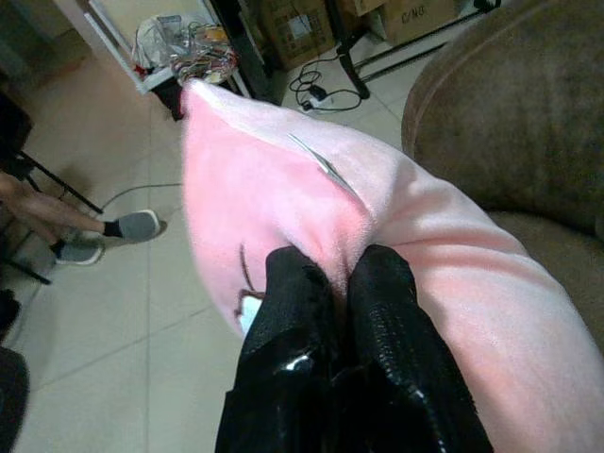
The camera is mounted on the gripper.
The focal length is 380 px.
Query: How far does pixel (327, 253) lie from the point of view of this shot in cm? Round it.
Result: 8 centimetres.
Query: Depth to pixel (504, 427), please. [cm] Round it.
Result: Close to 8 centimetres.
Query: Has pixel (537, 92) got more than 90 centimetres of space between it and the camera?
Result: No
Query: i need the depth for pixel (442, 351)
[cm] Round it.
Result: It's 6 centimetres away.
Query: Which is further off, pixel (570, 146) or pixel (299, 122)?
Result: Pixel (570, 146) is further away.
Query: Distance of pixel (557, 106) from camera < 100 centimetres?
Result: Yes
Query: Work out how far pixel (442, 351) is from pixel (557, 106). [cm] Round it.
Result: Close to 53 centimetres.
